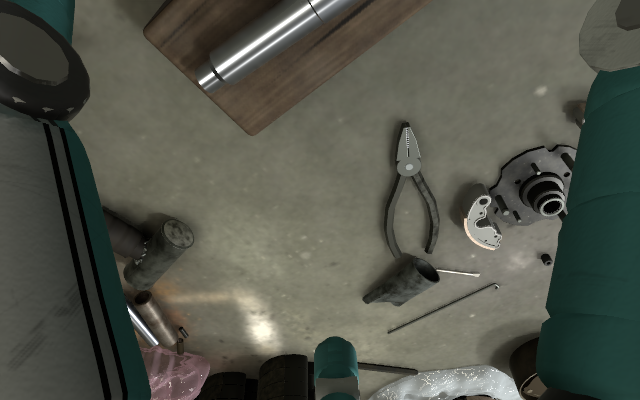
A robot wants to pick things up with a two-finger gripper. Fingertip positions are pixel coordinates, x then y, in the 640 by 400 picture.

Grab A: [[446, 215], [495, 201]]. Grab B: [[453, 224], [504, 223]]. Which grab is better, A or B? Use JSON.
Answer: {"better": "B", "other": "blocked"}

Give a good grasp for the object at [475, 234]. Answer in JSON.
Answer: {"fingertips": [[473, 181], [474, 245]]}

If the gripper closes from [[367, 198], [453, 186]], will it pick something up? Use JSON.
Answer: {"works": true}

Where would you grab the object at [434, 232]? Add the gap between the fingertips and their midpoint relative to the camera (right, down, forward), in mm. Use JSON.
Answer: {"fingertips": [[369, 206], [450, 194]], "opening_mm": 83, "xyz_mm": [91, 1, 470]}

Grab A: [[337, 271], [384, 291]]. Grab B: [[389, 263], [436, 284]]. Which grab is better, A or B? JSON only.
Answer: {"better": "B", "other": "finger_hits_object"}

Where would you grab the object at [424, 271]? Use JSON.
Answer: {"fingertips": [[373, 280], [416, 300]]}

